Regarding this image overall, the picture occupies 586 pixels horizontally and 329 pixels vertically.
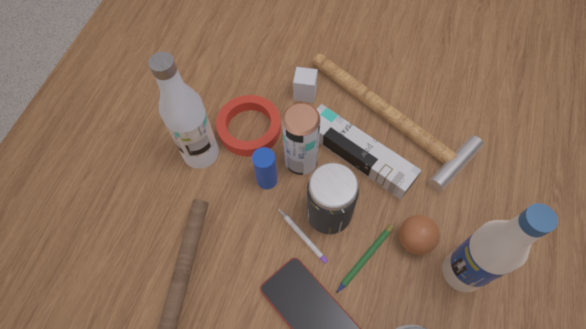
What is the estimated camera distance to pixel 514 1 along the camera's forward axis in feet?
2.846

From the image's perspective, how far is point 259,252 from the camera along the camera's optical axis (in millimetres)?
649

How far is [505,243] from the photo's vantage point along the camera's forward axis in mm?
470

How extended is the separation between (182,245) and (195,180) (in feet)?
0.381

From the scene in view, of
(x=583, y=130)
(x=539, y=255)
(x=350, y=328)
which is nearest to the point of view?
(x=350, y=328)

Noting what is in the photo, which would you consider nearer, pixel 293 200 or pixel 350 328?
pixel 350 328

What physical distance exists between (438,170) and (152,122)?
485 millimetres

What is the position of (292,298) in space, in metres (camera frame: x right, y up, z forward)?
(0.000, -0.188, 0.610)

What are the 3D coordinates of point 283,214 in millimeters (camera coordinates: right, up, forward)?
(-15, -77, 668)

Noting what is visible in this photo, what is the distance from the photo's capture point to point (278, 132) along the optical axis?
71.9 cm

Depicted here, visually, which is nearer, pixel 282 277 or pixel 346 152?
pixel 282 277

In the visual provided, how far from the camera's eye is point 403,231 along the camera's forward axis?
2.022ft

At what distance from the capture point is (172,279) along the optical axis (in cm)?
61.0

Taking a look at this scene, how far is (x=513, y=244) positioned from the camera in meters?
0.462

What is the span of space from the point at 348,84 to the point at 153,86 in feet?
1.154

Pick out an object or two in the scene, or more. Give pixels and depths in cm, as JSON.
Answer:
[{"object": "ball", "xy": [419, 234], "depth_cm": 60.0}, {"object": "pen", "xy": [365, 257], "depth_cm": 63.2}, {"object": "bottle", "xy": [184, 113], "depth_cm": 58.1}]

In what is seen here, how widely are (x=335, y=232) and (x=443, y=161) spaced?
212 millimetres

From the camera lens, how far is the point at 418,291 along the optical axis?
61.9cm
